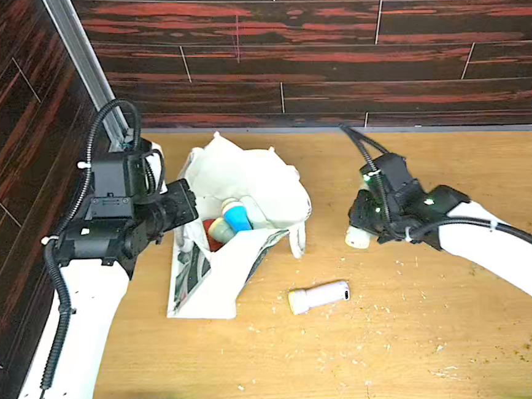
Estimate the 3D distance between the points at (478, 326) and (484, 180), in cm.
37.6
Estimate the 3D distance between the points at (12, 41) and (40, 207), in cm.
32.3
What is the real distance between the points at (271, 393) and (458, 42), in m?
0.834
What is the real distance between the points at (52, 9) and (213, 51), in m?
0.336
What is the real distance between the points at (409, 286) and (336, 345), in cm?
19.5
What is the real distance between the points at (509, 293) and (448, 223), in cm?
46.3
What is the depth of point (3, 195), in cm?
80.5
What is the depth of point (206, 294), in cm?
86.0
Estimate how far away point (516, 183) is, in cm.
111.0
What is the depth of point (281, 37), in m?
1.009
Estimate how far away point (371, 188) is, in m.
0.675
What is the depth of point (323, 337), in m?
0.875
